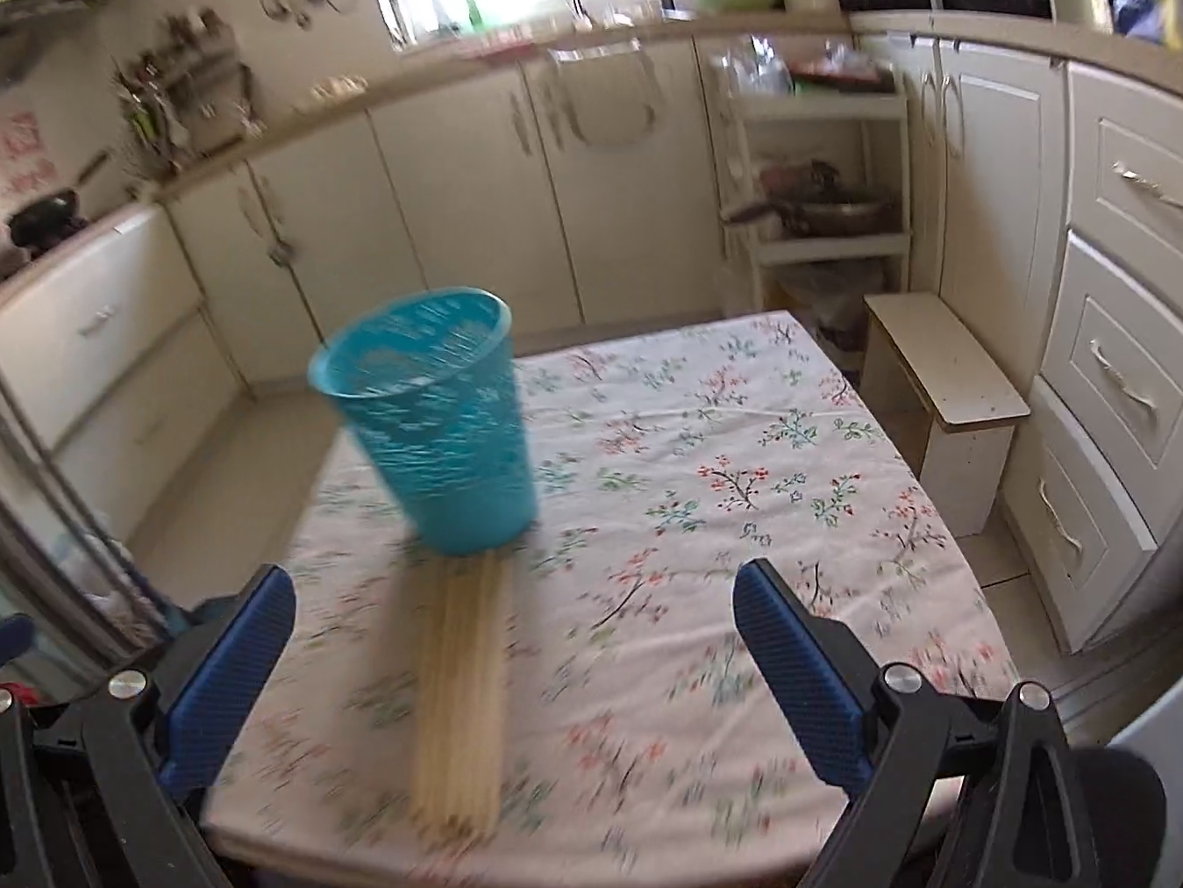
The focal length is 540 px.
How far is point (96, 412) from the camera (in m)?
1.031
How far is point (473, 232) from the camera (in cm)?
121.9
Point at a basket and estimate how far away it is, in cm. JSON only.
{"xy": [453, 380], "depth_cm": 29.4}
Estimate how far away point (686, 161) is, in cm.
102.9
